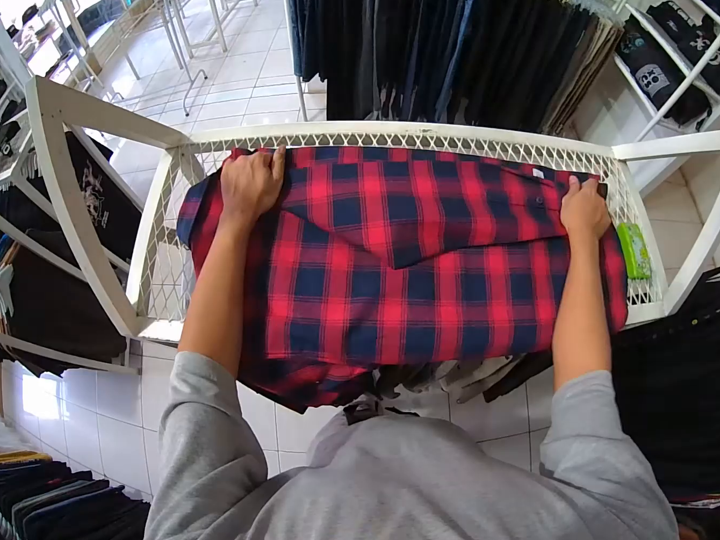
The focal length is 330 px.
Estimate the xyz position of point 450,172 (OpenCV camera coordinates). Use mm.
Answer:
(139, -153, 488)

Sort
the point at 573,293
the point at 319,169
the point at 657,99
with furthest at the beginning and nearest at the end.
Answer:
the point at 657,99 > the point at 319,169 > the point at 573,293

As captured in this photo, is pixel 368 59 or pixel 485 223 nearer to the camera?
pixel 485 223

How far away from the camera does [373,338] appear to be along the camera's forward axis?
0.43 meters

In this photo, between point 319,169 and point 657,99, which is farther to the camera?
point 657,99

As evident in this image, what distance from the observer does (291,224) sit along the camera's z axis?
472mm

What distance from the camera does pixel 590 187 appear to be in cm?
44.2

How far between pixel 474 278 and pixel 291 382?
0.30m

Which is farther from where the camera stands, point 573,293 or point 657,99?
point 657,99

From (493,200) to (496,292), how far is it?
144 mm

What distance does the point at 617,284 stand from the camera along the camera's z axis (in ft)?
1.42

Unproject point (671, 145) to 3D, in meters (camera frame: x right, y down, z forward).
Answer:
(0.584, -0.233, 0.384)

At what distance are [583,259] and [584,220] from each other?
0.214 ft

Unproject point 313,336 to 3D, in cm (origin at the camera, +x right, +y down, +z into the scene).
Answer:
(-6.6, 9.2, 45.1)

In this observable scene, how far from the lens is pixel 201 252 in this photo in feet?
1.48

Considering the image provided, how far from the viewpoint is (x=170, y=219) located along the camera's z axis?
0.51 meters

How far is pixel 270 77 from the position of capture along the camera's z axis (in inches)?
85.28

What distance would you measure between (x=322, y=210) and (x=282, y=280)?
0.369ft

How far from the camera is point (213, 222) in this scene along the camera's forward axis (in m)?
0.48

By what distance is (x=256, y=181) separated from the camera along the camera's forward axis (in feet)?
1.46

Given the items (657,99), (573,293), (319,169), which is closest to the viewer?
(573,293)

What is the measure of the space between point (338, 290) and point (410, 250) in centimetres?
11.2

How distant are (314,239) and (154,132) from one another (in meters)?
0.39
